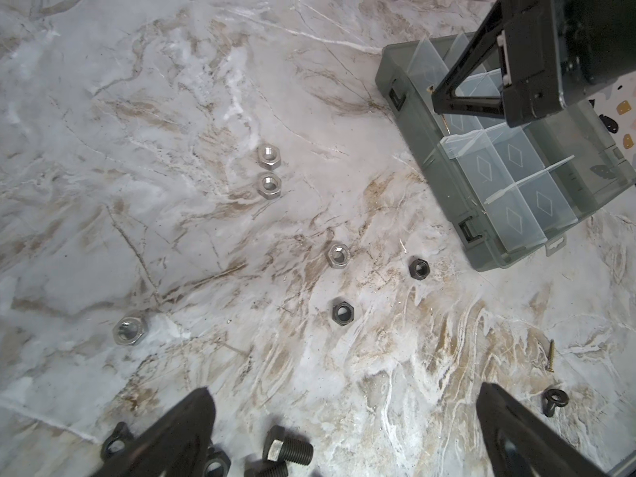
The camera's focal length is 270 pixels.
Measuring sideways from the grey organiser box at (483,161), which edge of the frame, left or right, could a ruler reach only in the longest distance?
left

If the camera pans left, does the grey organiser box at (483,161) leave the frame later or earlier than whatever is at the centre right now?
earlier

